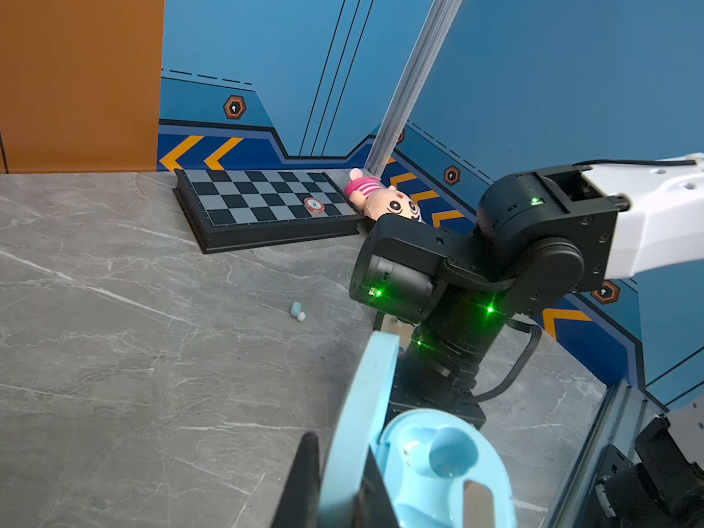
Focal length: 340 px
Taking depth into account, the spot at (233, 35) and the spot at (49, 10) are 246 mm apart.
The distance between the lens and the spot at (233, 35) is 558 mm.
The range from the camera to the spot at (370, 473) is 77 mm.
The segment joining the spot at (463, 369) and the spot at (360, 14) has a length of 689 mm.
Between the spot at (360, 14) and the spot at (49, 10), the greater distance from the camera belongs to the spot at (360, 14).
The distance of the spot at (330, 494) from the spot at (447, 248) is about 208 mm.
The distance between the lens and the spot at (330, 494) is 71 mm.
